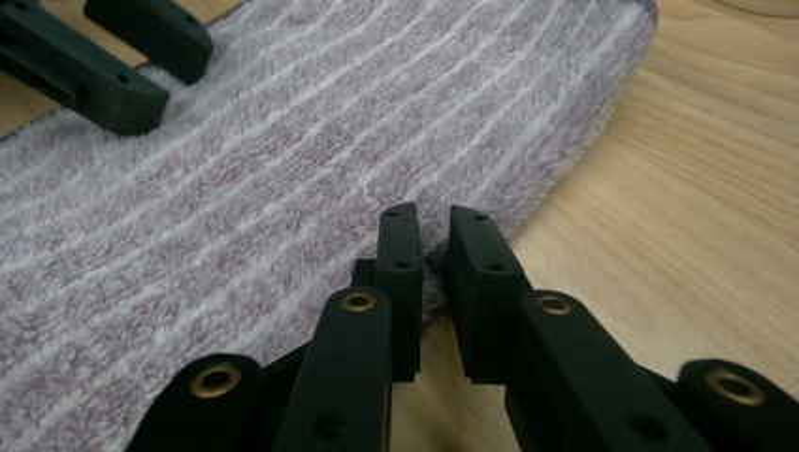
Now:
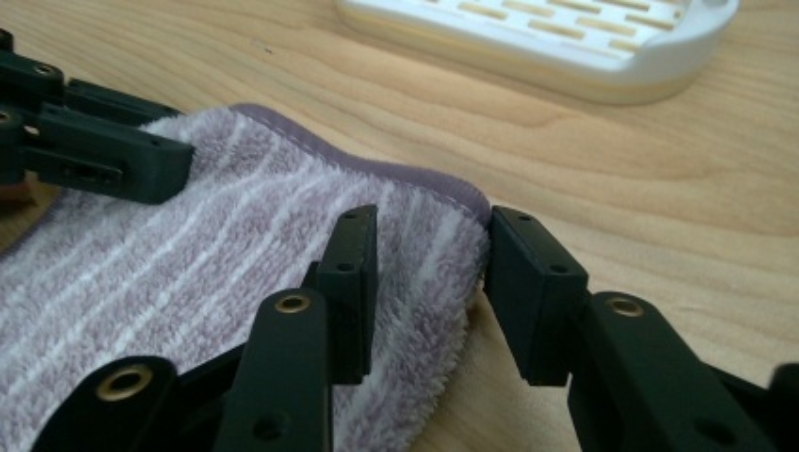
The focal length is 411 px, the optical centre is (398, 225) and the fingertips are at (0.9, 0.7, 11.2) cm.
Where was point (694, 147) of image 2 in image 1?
out of view
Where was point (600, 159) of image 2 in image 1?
[738, 52]
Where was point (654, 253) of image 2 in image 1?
[778, 126]
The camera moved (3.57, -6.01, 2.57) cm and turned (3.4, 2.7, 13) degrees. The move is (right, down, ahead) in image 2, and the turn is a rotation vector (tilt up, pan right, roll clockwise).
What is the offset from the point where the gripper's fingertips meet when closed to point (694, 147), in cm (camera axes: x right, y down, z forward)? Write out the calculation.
Match in image 1: out of view, so can't triangulate
Estimated depth ≈ 13.7 cm
Right of the camera = (x - centre x) × depth / focal length = (694 - 398) × 13.7 / 411 = 9.9 cm
Down from the camera = (y - centre y) × depth / focal length = (147 - 225) × 13.7 / 411 = -2.6 cm
Offset = (right, down, depth) - fingertips = (9.9, -2.6, 13.7) - (0.9, 0.7, 11.2) = (9.0, -3.3, 2.5) cm
Would the fingertips close on that exact spot? no
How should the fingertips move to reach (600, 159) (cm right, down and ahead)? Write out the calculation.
Match in image 1: (738, 52)
Lens distortion: small
With the camera's turn undone = (738, 52) rotated by (-3.4, -2.7, -13) degrees = (657, 20)
Disparity in y = 20 - 159 = -139 px
Pixels from centre = 20 - 225 = -205 px
Depth = (focal length × move down - pixels from centre × move ahead) / disparity = (411 × (-6.01) - (-205) × 2.57) / (-139) = (-2470.11 - (-526.85)) / (-139) = -1943.26 / (-139) = 14.0 cm
Right of the camera = (x - centre x) × depth / focal length = (600 - 398) × 14.0 / 411 = 6.9 cm
Down from the camera = (y - centre y) × depth / focal length = (159 - 225) × 14.0 / 411 = -2.2 cm
Offset = (right, down, depth) - fingertips = (6.9, -2.2, 14.0) - (0.9, 0.7, 11.2) = (6.0, -2.9, 2.8) cm
Would the fingertips close on that exact spot? no
